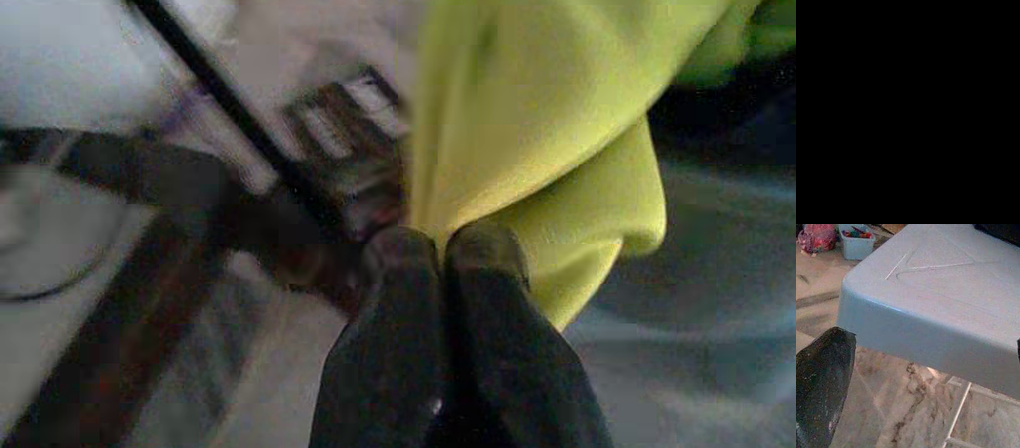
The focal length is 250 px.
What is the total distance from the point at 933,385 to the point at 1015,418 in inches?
14.40

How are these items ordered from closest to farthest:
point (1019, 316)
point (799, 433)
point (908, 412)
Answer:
1. point (799, 433)
2. point (1019, 316)
3. point (908, 412)

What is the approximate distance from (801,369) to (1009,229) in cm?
38.2

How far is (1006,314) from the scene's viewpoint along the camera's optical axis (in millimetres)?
191

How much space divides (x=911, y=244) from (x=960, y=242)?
0.082m

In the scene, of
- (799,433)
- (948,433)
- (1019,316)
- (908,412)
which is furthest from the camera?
(908,412)

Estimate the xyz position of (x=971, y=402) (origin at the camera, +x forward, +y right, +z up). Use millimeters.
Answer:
(1060, 270, -281)

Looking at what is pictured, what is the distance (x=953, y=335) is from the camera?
0.559 feet

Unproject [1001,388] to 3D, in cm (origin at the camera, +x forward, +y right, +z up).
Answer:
(18.3, 6.9, -3.9)

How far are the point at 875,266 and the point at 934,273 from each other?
53 mm

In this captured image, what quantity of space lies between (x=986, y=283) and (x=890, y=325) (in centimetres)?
10.7

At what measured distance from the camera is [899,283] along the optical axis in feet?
0.633

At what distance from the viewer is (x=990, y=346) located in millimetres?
167

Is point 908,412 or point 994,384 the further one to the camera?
point 908,412

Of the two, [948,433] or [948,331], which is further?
[948,433]

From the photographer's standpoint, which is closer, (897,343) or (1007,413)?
(897,343)

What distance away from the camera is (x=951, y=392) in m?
1.088

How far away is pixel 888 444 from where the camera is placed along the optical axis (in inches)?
34.80

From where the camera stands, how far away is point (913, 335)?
7.03 inches

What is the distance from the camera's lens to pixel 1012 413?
1057 millimetres

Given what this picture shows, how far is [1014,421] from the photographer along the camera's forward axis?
103.0 centimetres

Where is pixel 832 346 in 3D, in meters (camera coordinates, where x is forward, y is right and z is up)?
(0.082, -0.024, -0.003)

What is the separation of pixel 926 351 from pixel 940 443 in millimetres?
676
